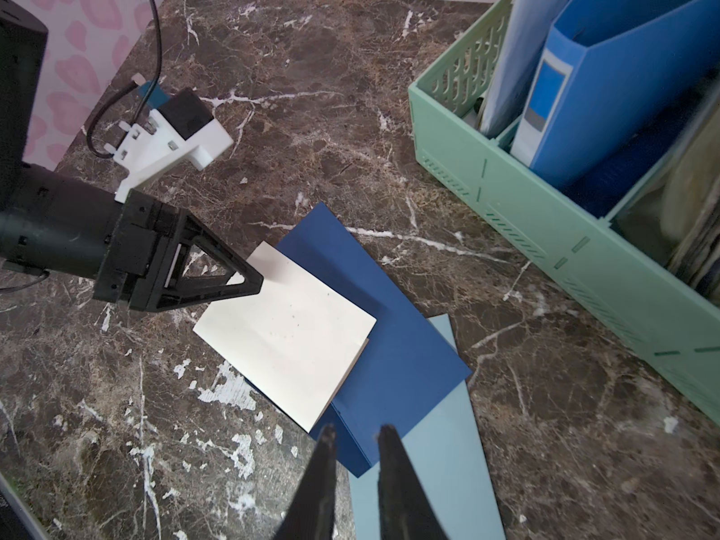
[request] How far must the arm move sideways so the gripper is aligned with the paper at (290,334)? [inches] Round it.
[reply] Left by 2 inches.
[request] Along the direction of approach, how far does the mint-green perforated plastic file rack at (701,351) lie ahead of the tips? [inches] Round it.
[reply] About 3 inches.
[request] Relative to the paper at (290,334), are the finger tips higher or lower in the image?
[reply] The finger tips are lower in the image.
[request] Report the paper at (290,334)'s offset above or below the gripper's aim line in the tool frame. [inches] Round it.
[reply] Move 3 inches down.
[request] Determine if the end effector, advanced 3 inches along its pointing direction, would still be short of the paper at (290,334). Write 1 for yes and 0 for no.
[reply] 1
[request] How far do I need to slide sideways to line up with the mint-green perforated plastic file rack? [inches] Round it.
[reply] Right by 8 inches.
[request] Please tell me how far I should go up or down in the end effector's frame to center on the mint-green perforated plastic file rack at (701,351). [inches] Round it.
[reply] Down by 1 inch.
